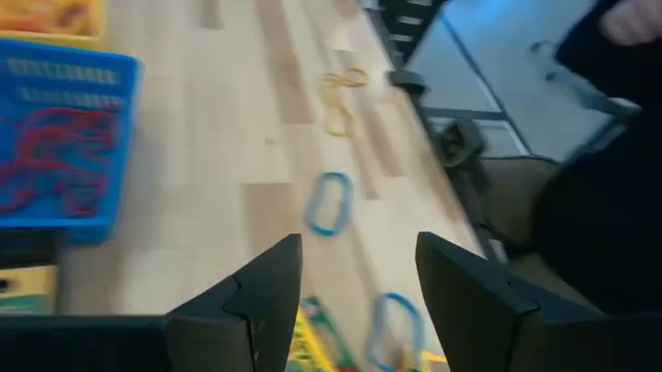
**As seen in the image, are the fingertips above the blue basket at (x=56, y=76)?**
No.

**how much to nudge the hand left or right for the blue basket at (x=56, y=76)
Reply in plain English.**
Should be 0.234 m to the left.

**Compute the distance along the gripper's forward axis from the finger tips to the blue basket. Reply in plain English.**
Around 0.184 m forward.

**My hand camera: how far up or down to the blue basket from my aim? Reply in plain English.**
Should be 0.049 m up.

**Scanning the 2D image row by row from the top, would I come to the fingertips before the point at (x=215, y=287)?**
Yes.

